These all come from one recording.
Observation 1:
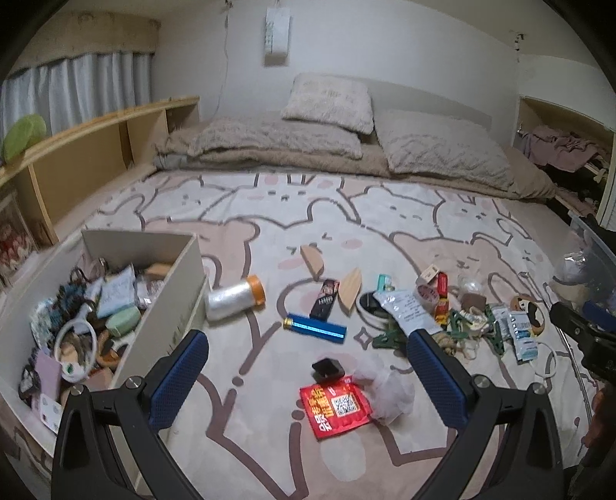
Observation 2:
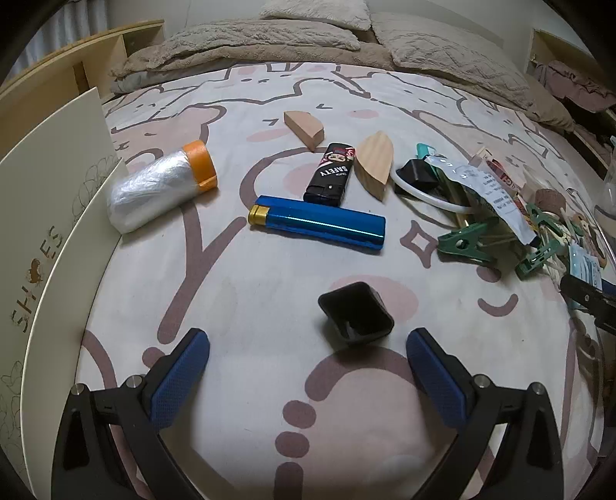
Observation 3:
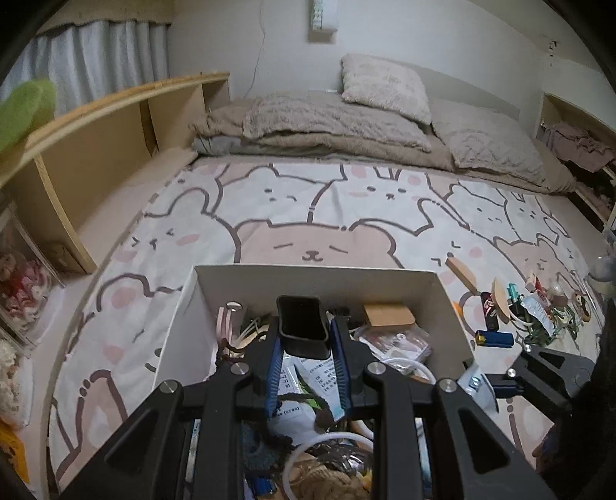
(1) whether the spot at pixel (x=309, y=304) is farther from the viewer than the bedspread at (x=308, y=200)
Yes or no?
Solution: no
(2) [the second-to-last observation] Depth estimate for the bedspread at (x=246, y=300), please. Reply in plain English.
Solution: About 11.7 cm from the camera.
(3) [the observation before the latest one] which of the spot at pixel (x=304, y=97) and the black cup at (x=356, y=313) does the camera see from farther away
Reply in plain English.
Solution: The spot at pixel (x=304, y=97) is the more distant one.
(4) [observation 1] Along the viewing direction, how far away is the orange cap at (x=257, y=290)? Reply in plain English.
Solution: That's 32.5 cm.
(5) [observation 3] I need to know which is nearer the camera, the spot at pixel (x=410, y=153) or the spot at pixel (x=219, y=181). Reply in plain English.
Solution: The spot at pixel (x=219, y=181) is nearer the lens.
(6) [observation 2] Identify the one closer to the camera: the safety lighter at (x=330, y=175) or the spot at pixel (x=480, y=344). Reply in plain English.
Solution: That's the spot at pixel (x=480, y=344).
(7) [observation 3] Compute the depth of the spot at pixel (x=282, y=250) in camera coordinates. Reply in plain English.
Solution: I'd estimate 42.0 cm.
